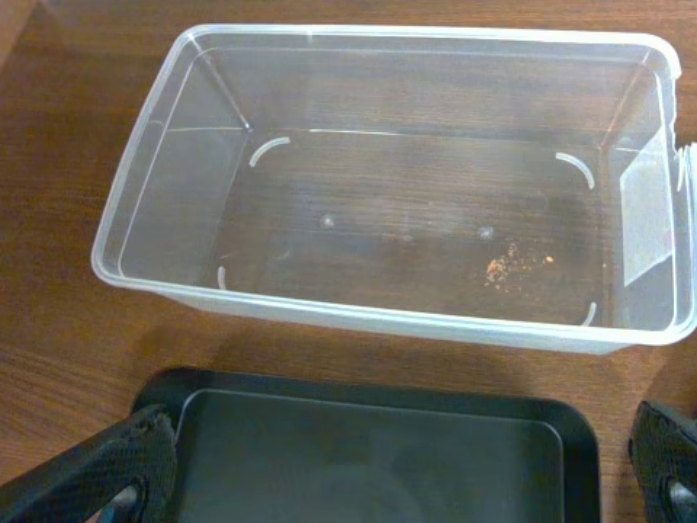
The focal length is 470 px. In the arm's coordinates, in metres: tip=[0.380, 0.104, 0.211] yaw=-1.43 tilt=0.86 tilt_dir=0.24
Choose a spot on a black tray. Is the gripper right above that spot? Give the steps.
Black tray: pixel (304, 451)
Going straight down, the gripper lands at: (443, 452)
Error right in the picture ≈ -0.089 m
Error up in the picture ≈ 0.000 m
Picture right, in the arm's axes = (cos(yaw), sin(yaw)) = (cos(-1.43), sin(-1.43)) = (0.140, -0.990)
Picture up, in the arm's axes = (-sin(yaw), cos(yaw)) = (0.990, 0.140)
Move = error right × picture right + error up × picture up = -0.089 × (0.140, -0.990) + 0.000 × (0.990, 0.140) = (-0.012, 0.088) m
New position = tip + move = (0.380, 0.104) + (-0.012, 0.088) = (0.368, 0.192) m
Length of the move = √((-0.012)² + 0.088²) = 0.089 m
Lined up (within 0.02 m)? 0.089 ≥ 0.02, so no
